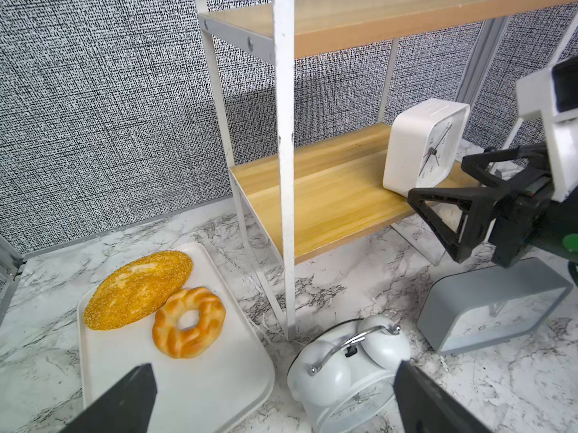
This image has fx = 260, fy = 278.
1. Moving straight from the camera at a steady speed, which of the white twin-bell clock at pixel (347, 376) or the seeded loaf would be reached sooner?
the white twin-bell clock
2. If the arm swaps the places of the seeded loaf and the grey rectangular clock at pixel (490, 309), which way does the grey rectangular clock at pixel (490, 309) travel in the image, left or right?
left
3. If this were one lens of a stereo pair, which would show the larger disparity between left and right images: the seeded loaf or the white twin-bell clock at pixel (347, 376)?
the white twin-bell clock
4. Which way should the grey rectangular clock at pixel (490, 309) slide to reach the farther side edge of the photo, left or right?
left
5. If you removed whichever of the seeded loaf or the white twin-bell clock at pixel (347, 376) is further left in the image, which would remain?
the white twin-bell clock
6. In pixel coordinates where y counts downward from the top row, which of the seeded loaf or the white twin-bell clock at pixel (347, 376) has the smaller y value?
the seeded loaf
